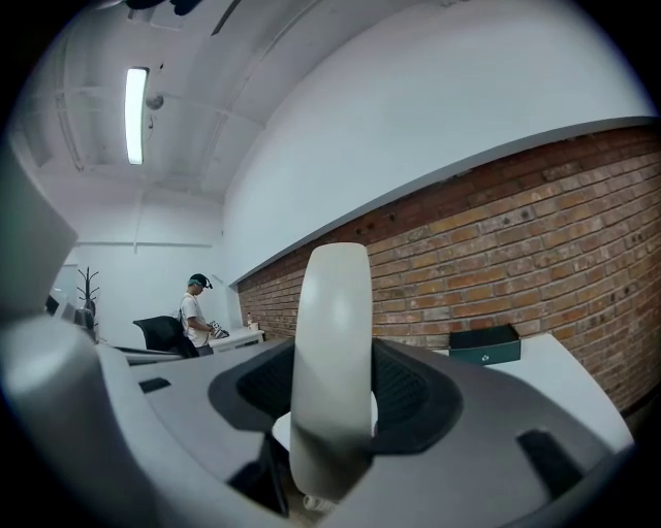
What's the z-distance of the telephone handset near (332, 350) from the camera?
Answer: 83 mm
Give the depth of the point at (260, 211) relative to the camera.
Answer: 1356 mm
Distance of the point at (210, 186) from the lens?
Answer: 2238 mm
Tell me the distance from the viewpoint to the point at (437, 290).
Answer: 573 mm
Depth reading at the point at (307, 184)?
Answer: 903 mm
The point at (252, 172) and the point at (316, 385): which of them is farther from the lens?
Answer: the point at (252, 172)
